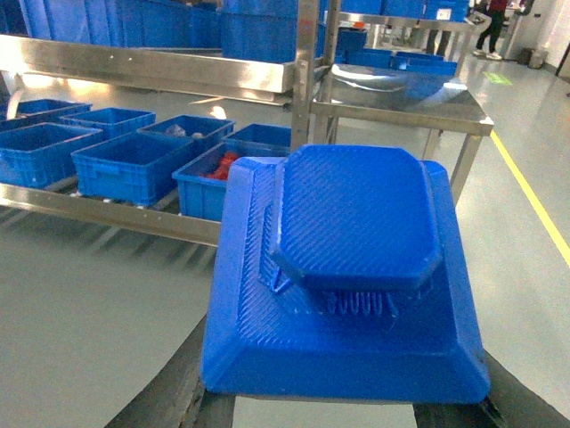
For this image, is the camera closer to the surface at x=465, y=169 or not, when compared with the surface at x=256, y=383? True or false? False.
Let me know the depth of the surface at x=112, y=163. No need to be exact. 52 inches.
Less than 90 inches between the lens and the surface at x=318, y=107? True or false? True.
Is the gap between the camera and the surface at x=306, y=333 smaller than 3.1 inches? True or false? True.
Compute the norm of the vector from the surface at x=465, y=169 to the surface at x=386, y=308. No need to be exact. 48 inches.
